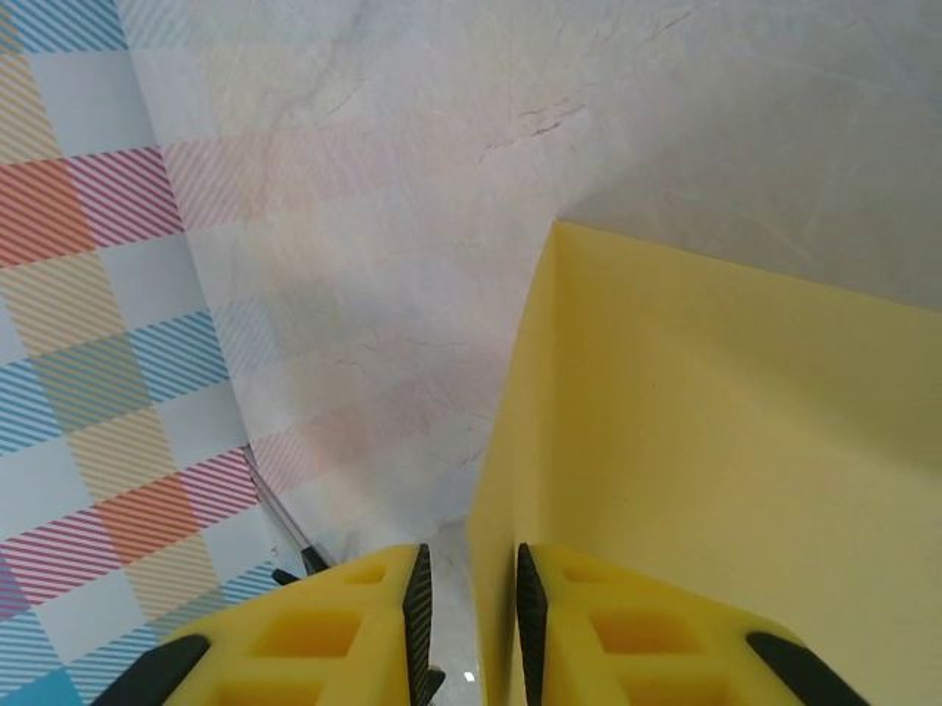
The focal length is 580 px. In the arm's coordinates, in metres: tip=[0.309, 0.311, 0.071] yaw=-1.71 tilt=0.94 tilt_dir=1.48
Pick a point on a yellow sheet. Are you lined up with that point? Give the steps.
Yellow sheet: pixel (717, 427)
Where the gripper would land if lowered straight down: (691, 440)
Offset right in the picture ≈ 0.004 m
Offset up in the picture ≈ 0.006 m
Picture right, in the arm's axes = (cos(yaw), sin(yaw)) = (cos(-1.71), sin(-1.71)) = (-0.139, -0.990)
Picture up, in the arm's axes = (-sin(yaw), cos(yaw)) = (0.990, -0.139)
Move = offset right · picture right + offset up · picture up = 0.004 · (-0.139, -0.990) + 0.006 · (0.990, -0.139) = (0.005, -0.005) m
Goal = tip + move = (0.309, 0.311) + (0.005, -0.005) = (0.314, 0.306) m
Length of the move = √(0.005² + (-0.005)²) = 0.007 m
Lined up (within 0.02 m)? 0.007 < 0.02, so yes
